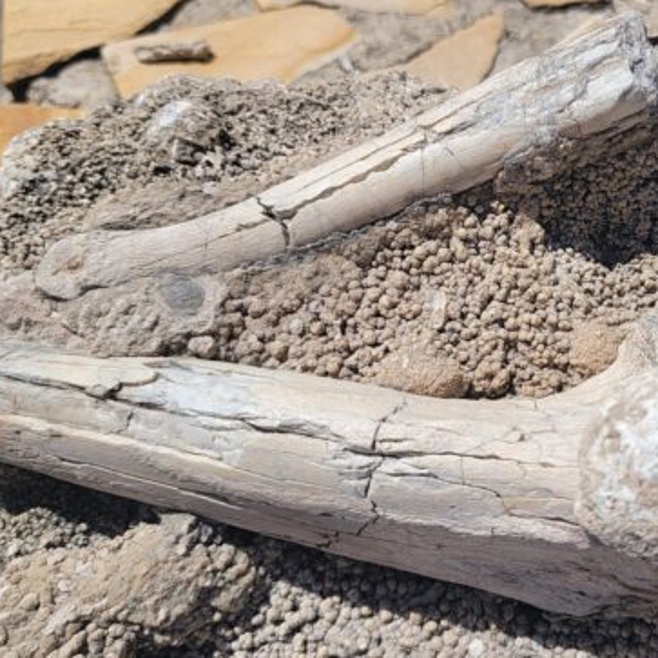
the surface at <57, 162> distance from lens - 27 inches
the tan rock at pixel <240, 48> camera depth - 38 inches
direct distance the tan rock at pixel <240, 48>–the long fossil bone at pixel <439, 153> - 15 inches
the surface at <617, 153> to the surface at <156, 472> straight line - 10 inches
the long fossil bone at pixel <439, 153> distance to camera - 25 inches
